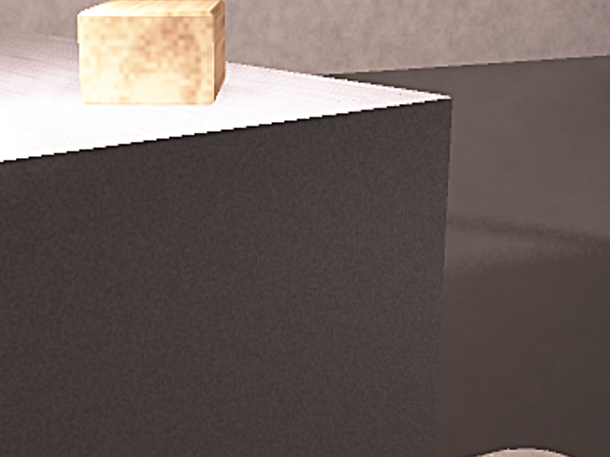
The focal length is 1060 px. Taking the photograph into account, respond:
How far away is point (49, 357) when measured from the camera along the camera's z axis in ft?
0.865

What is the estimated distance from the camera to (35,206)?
0.826ft

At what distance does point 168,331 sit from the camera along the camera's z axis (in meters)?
0.287

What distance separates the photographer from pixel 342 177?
0.318 metres

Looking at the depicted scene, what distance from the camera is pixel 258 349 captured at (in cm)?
31.0

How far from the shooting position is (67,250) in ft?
0.855

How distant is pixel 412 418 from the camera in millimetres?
364

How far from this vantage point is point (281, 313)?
31.3 centimetres

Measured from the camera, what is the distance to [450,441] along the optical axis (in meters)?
1.140

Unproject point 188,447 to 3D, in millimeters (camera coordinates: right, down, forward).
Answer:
(-33, 62, 300)
